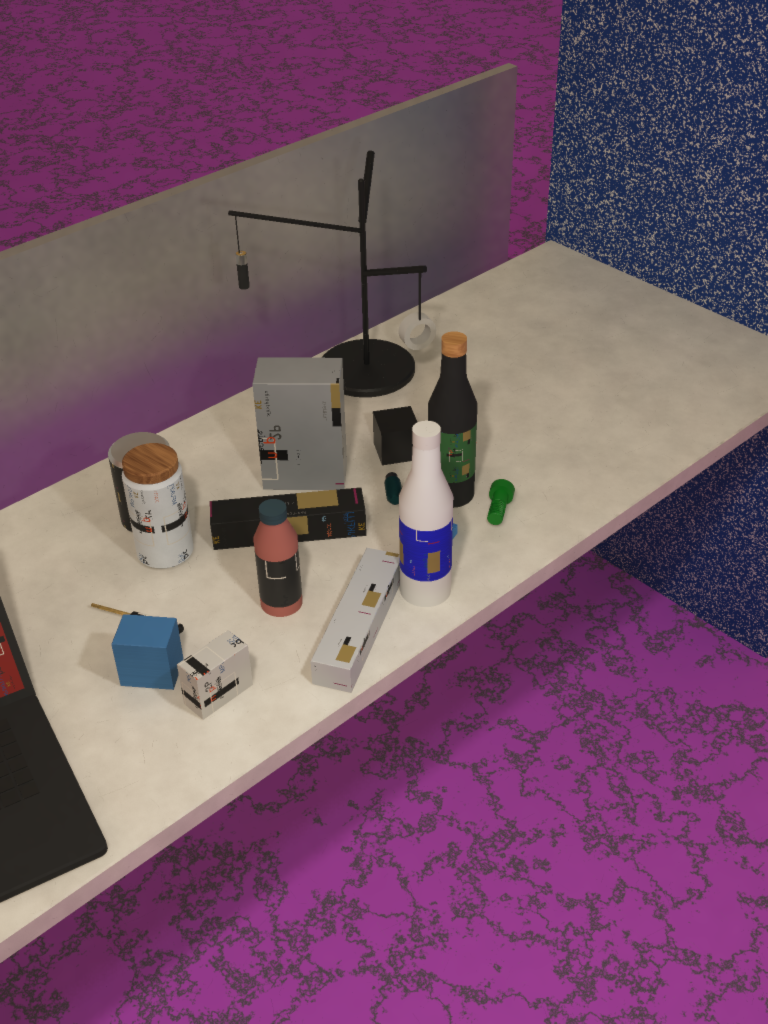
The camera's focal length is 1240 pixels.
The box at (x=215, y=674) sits 1.3 m from the camera.
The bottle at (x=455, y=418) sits 1.5 m from the camera.
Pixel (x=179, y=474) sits 1.4 m from the camera.
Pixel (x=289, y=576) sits 1.4 m from the camera.
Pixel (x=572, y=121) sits 2.0 m from the camera.
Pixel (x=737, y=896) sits 1.8 m from the camera.
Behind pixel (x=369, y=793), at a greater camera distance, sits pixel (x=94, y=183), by 1.8 m.
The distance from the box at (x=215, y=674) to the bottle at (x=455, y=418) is 0.4 m.
